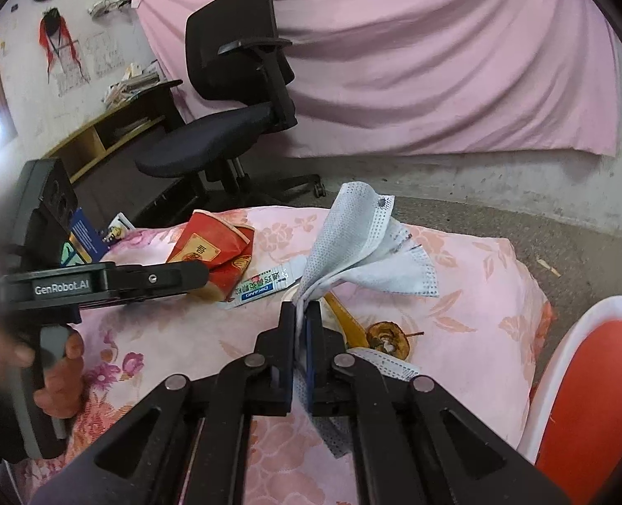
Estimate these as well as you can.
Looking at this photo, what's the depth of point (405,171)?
915 mm, roughly.

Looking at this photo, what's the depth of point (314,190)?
1123 mm, roughly.

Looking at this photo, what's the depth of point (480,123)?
597 mm, roughly.

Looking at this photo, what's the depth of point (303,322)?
108 mm, roughly.

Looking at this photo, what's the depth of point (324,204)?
1077 mm, roughly.

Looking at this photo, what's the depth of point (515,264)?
166 mm, roughly.

